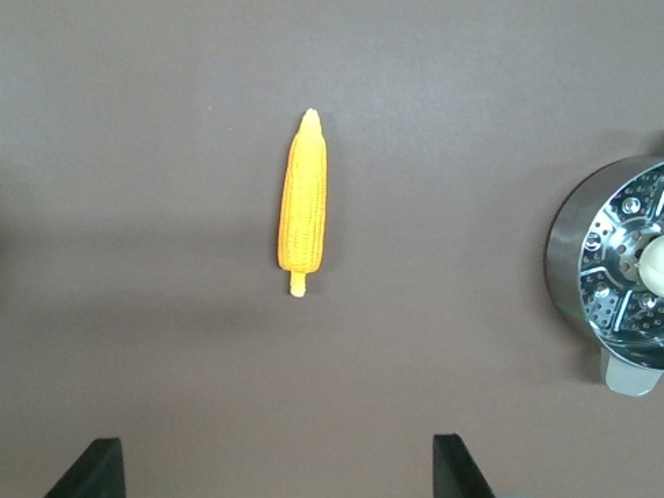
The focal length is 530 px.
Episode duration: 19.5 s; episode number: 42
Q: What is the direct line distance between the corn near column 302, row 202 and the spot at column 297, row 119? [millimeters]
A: 98 mm
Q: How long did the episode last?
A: The episode lasted 19.5 s.
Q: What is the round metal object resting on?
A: A plain grey-brown surface
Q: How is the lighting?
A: The lighting is soft and fairly dim, with faint shadows on the surface.
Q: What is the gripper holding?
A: Nothing
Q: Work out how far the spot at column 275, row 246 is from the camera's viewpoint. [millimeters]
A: 623 mm
